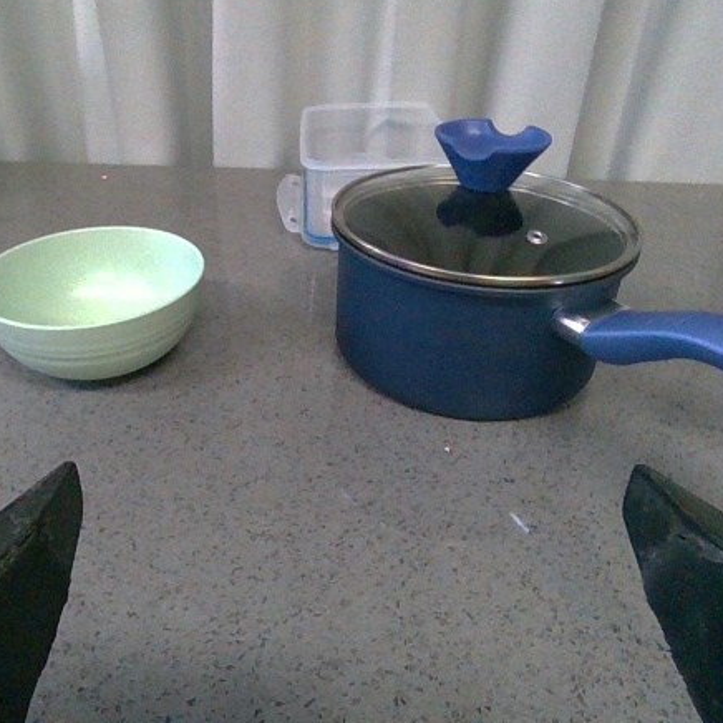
[INFO] the green bowl at (88, 302) horizontal side vs hand: Left.
[INFO] the green bowl at (88, 302) offset from the jaw tips along pointing direction: 32.1 cm.
